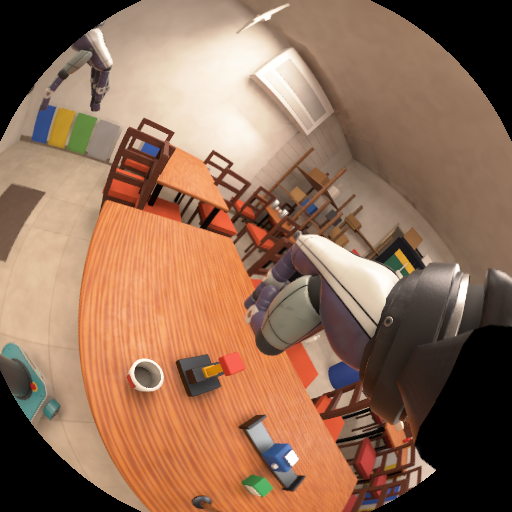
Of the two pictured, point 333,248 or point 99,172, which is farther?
point 99,172

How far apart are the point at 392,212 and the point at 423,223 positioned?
2.619ft

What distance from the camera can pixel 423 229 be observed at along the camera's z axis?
228.2 centimetres

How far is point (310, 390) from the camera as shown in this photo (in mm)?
1539

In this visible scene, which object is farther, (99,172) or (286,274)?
(99,172)

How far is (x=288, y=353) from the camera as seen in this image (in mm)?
1078

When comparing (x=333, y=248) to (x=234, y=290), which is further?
(x=234, y=290)

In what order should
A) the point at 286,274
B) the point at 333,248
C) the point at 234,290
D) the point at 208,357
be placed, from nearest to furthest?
the point at 333,248, the point at 286,274, the point at 208,357, the point at 234,290

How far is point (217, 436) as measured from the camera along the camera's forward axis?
262 mm

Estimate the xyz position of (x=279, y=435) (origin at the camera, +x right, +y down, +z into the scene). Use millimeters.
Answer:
(83, 633, 348)

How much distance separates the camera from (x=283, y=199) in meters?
3.861

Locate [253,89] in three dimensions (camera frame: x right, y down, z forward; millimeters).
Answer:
(-37, -2497, 1655)

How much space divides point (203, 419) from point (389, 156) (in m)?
3.887

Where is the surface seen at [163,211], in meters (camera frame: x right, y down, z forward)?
(-0.730, -0.351, 1.165)

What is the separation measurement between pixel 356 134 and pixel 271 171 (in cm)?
204.9

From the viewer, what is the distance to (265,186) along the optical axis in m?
3.343

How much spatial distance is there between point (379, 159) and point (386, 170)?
0.295 meters

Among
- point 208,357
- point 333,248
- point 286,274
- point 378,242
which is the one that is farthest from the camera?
point 378,242

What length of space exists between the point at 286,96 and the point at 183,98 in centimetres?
149.8

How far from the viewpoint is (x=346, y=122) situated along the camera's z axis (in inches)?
90.43

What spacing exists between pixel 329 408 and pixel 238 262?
1.165 metres

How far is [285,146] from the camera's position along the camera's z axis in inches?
106.80

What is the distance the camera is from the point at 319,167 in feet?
11.263
